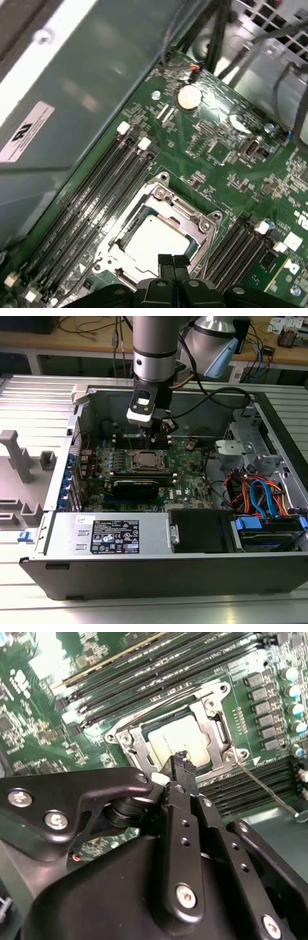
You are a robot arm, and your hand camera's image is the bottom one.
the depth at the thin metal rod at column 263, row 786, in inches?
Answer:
8.7
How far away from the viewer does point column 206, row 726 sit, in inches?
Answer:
7.5
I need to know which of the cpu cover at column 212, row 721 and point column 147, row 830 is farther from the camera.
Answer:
cpu cover at column 212, row 721
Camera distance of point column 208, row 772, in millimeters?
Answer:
211
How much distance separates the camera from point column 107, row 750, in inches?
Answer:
8.4
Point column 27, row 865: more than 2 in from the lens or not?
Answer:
yes
